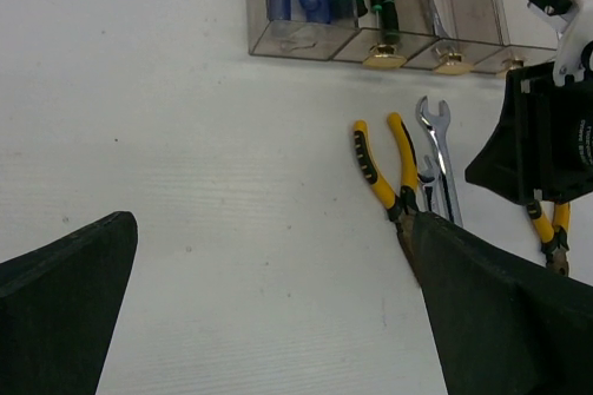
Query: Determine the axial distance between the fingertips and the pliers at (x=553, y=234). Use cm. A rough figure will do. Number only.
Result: 16
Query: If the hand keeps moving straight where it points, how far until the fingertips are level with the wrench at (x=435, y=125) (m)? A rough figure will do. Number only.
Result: 0.24
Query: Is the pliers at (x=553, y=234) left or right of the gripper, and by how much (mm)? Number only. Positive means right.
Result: +277
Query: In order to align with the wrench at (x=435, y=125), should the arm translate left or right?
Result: right
